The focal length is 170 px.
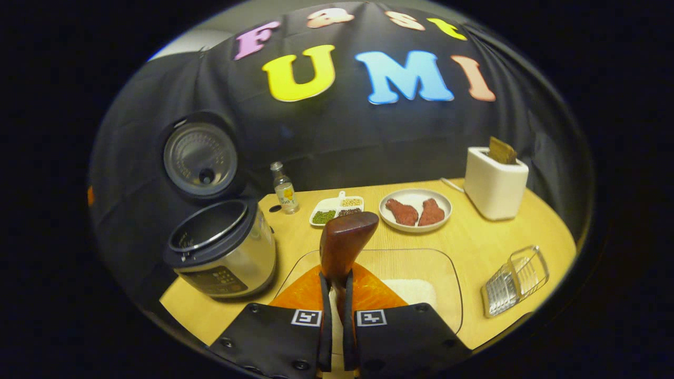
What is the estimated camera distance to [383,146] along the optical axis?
60.5cm

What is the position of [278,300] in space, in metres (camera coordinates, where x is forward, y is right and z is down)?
(0.078, -0.037, 0.074)

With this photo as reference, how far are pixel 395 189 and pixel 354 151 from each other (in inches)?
8.91

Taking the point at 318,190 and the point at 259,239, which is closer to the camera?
the point at 259,239

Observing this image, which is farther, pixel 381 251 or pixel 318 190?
pixel 318 190

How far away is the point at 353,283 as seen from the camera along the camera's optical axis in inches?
3.93

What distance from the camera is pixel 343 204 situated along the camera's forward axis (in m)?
0.542

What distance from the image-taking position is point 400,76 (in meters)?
0.461

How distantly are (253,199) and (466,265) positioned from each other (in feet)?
1.560

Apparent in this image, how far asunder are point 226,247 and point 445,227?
17.70 inches

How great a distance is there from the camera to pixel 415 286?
0.228 metres

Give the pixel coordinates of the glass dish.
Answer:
(447, 279)

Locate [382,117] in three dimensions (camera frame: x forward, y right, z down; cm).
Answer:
(55.4, 16.4, -32.2)

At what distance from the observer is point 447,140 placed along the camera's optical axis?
541 mm

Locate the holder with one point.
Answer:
(513, 281)

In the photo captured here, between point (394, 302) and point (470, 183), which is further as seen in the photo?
point (470, 183)

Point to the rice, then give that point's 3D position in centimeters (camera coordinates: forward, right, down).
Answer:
(414, 292), at (21.7, 12.8, 19.1)

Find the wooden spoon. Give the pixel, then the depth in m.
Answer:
(345, 244), 0.086 m

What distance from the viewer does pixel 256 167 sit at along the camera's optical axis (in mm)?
706

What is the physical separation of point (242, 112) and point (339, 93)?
0.432 m

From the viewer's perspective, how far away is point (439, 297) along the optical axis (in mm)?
191

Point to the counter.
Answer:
(500, 232)

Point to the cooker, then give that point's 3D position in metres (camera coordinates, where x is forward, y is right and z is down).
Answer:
[221,252], at (0.182, -0.167, 0.097)
